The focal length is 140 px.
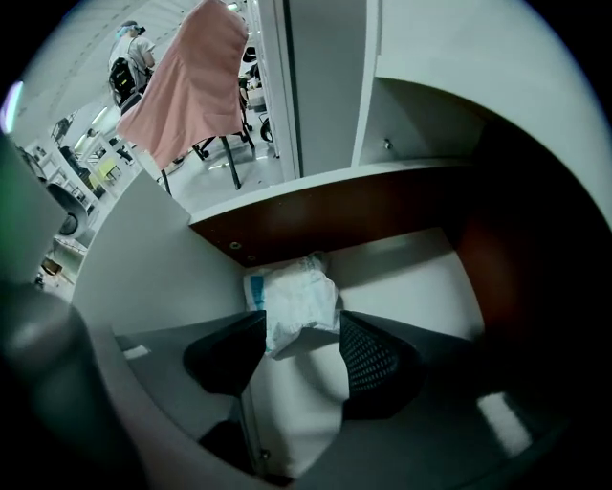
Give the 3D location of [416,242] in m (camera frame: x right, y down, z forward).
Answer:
(0.133, -0.001, 0.148)

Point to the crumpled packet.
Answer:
(296, 307)

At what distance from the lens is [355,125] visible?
0.337m

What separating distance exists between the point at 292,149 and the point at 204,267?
39.7 centimetres

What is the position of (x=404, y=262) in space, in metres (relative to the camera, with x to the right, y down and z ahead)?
(0.111, 0.022, 0.144)

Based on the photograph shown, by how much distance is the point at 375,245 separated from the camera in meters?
0.157

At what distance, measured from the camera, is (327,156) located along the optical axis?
415 millimetres

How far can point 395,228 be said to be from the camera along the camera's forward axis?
0.454ft

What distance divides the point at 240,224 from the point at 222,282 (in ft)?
0.218

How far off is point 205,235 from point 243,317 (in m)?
0.083

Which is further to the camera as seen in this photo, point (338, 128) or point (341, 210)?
point (338, 128)

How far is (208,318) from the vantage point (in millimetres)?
100

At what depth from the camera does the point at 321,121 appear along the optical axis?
12.46 inches

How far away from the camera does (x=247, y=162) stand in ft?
3.027

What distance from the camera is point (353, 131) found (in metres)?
0.353

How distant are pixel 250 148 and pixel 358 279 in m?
1.349

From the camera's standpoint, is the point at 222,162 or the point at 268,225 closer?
the point at 268,225

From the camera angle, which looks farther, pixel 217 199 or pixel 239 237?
pixel 217 199
